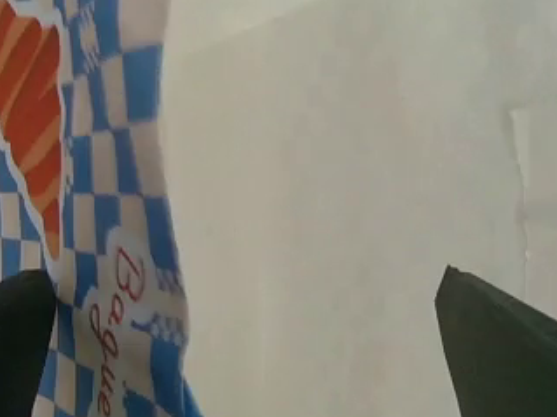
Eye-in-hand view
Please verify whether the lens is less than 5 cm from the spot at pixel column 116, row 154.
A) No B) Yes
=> A
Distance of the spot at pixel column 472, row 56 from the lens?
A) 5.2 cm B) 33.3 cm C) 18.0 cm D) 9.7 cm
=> B
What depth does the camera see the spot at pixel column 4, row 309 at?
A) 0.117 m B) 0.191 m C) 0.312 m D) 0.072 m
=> A
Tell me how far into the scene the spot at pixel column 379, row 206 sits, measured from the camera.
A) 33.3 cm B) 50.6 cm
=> A
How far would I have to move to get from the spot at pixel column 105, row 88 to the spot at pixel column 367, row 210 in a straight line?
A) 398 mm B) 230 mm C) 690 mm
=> B
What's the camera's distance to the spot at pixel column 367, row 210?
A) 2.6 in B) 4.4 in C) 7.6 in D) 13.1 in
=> D
